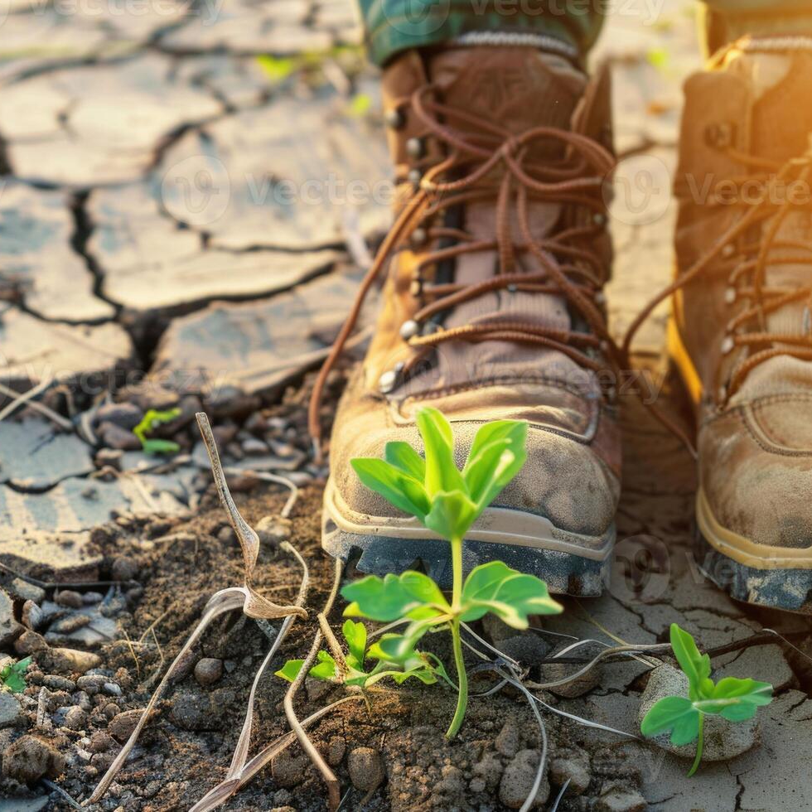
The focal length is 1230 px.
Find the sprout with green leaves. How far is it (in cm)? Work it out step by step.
Position in the image: (451, 522)
Endpoints: (446, 418), (446, 734)
Size in the image = 734 - 418 = 316 px
Physical size: about 9.8 cm
Distance from the camera = focal length * physical size / size in the image = 1230 * 9.8 / 316 = 38.1 cm
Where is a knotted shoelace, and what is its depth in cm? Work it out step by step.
Position in the image: (512, 208)
Endpoints: (321, 448), (578, 135)
Size in the image = sqrt((578 - 321)^2 + (448 - 135)^2) = 405 px
Physical size: about 17.3 cm
Distance from the camera = focal length * physical size / size in the image = 1230 * 17.3 / 405 = 52.5 cm
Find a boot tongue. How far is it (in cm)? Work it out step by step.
Position in the image: (514, 110)
Endpoints: (502, 377), (510, 50)
Size in the image = sqrt((510 - 502)^2 + (377 - 50)^2) = 327 px
Physical size: about 13.9 cm
Distance from the camera = focal length * physical size / size in the image = 1230 * 13.9 / 327 = 52.3 cm
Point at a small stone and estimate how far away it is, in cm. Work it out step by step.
Position in the image: (715, 727)
Endpoints: (645, 686), (746, 751)
Size in the image = sqrt((746 - 645)^2 + (751 - 686)^2) = 120 px
Physical size: about 4.0 cm
Distance from the camera = focal length * physical size / size in the image = 1230 * 4.0 / 120 = 41.0 cm
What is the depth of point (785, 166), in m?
0.508
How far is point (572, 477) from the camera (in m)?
0.451
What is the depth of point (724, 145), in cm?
51.9
